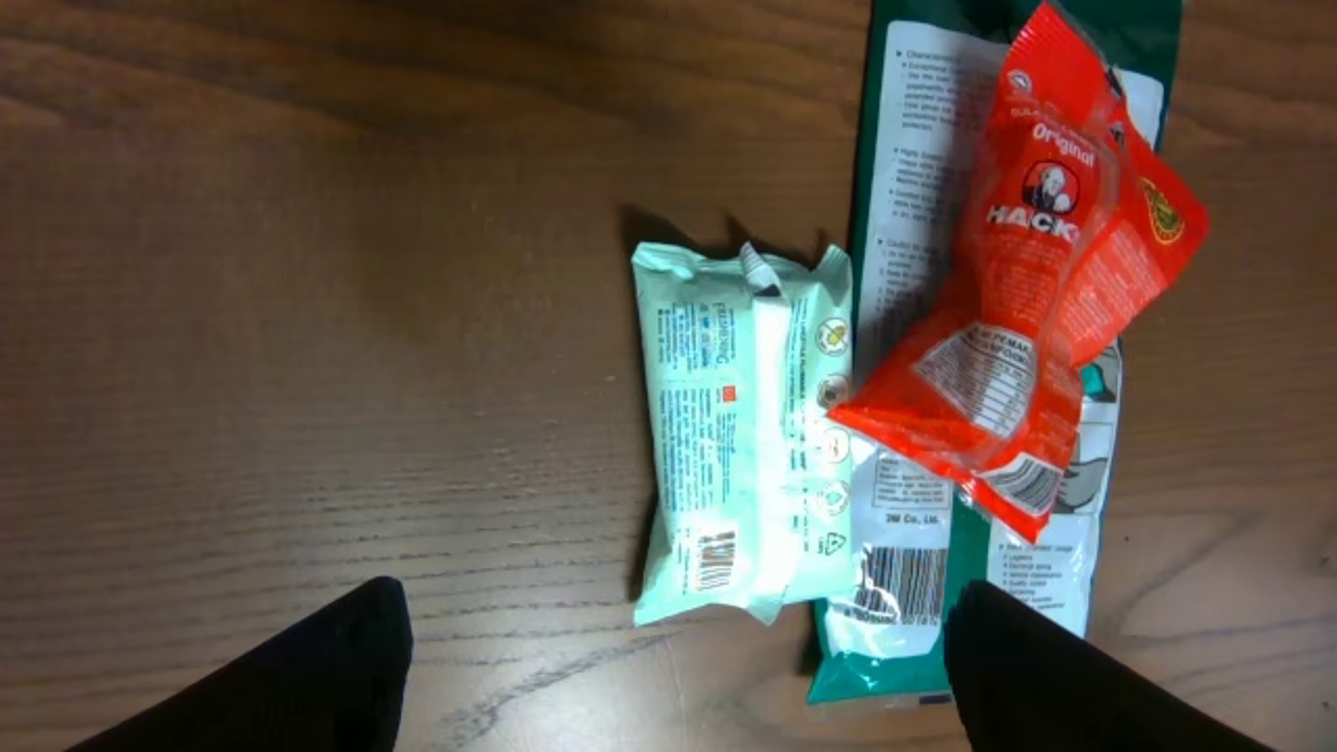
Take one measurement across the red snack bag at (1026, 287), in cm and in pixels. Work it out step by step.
Physical span ≈ 14.6 cm
Endpoints: (928, 467), (1125, 110)
Apparent span = √((1125 - 928)² + (467 - 110)²) = 408 px
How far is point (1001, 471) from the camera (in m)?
0.230
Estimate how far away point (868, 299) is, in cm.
25.0
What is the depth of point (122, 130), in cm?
19.0
